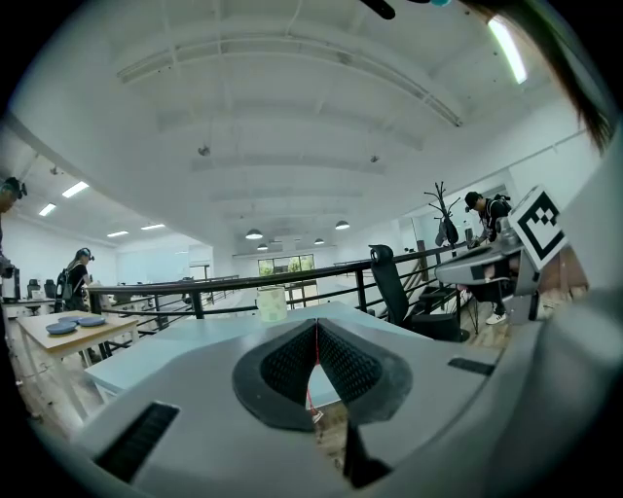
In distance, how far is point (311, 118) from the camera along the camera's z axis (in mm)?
2246

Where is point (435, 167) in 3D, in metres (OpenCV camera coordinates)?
(3.359, -2.159, 3.030)

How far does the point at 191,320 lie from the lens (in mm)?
786

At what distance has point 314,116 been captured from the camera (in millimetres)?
2213

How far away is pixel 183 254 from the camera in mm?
4319

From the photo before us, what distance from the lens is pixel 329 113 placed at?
2186 millimetres

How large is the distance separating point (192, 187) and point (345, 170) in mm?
4154

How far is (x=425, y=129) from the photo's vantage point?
94.16 inches

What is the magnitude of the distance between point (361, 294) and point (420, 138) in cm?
411.8

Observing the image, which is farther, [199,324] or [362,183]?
[362,183]

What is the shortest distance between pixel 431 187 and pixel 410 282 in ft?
9.05

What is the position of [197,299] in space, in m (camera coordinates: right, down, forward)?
(-0.898, 0.410, 0.937)

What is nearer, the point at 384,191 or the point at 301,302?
the point at 301,302

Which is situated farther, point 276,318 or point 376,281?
point 376,281

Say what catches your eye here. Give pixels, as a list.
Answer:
- red drawstring [316, 350]

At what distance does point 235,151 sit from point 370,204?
461.5 centimetres

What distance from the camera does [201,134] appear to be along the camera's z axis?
6.626ft

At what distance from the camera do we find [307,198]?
5.00 m
